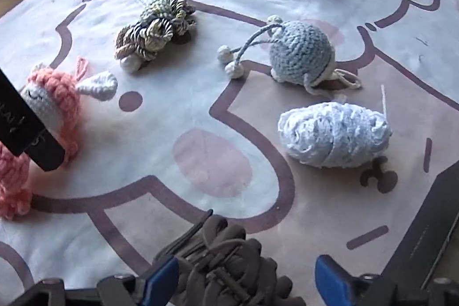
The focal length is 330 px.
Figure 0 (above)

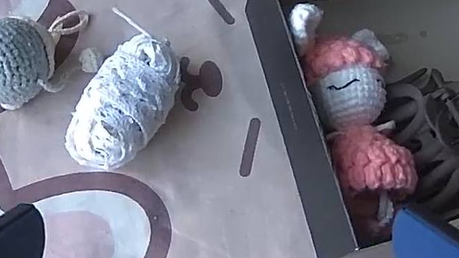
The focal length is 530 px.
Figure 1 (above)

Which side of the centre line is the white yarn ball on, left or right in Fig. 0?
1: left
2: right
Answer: 2
